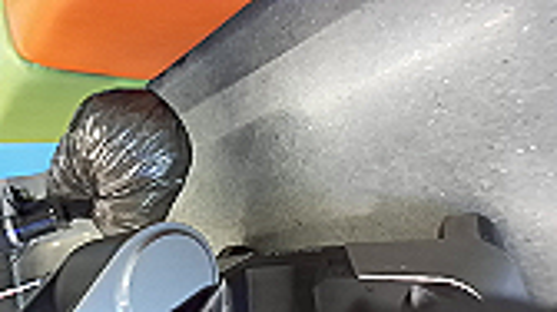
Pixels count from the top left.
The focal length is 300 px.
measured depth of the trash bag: 53.4 cm.
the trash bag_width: 22.0 cm.
